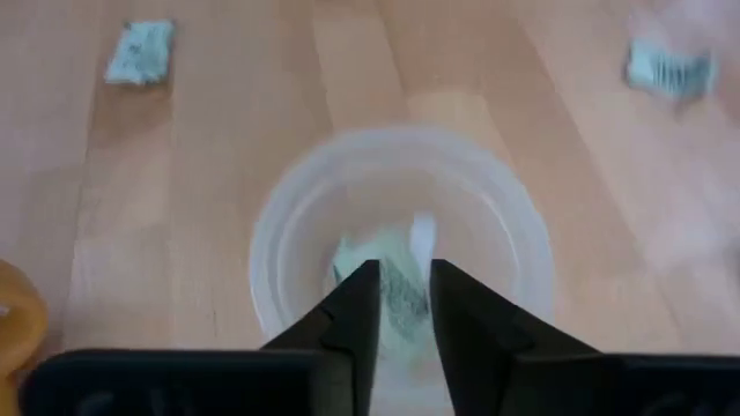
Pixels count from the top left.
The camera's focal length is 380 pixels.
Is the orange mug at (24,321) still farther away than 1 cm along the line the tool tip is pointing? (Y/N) Y
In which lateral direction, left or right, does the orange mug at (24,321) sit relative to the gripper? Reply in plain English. I'd say left.
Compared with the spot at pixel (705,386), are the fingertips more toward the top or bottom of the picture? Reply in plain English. The fingertips are nearer the top of the picture than the spot at pixel (705,386).
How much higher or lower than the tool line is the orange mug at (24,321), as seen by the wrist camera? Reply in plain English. Should be 3.4 cm down.
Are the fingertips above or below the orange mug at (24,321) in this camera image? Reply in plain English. In the camera image, the fingertips are above the orange mug at (24,321).
